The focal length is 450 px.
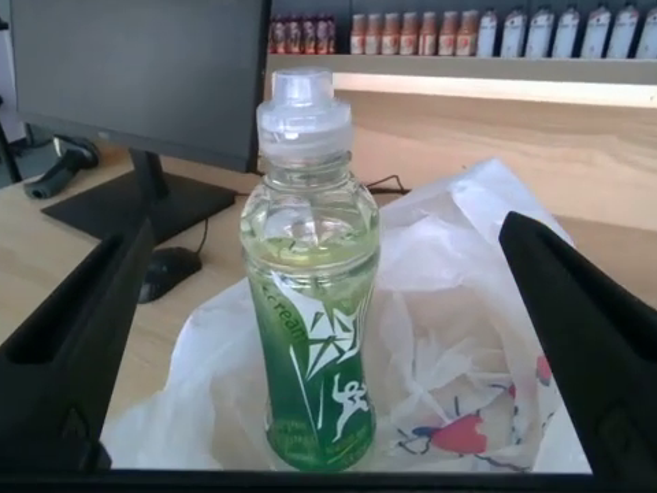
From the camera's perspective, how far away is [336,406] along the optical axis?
232mm

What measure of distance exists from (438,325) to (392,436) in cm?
10.2

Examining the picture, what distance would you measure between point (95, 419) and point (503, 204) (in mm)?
269

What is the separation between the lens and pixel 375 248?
0.649 feet

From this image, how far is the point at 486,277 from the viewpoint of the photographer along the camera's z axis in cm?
33.4

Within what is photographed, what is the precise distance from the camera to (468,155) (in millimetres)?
558

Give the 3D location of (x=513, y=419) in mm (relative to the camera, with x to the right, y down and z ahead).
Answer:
(120, 112, 299)

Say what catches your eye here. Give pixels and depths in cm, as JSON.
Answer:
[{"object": "bag", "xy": [463, 341], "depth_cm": 34.6}, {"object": "bottle", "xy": [310, 274], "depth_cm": 18.3}]

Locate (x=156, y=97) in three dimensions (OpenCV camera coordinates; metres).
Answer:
(-0.183, -0.159, 0.471)

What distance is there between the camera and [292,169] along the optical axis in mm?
173

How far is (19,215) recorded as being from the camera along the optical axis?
0.601 meters

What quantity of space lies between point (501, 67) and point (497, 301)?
26.2 centimetres

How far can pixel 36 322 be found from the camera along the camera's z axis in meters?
0.078

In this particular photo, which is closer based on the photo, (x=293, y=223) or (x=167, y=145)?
(x=293, y=223)

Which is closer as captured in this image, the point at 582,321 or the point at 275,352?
the point at 582,321

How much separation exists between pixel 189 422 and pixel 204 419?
12 mm

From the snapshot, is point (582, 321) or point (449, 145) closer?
point (582, 321)

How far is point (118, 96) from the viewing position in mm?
506
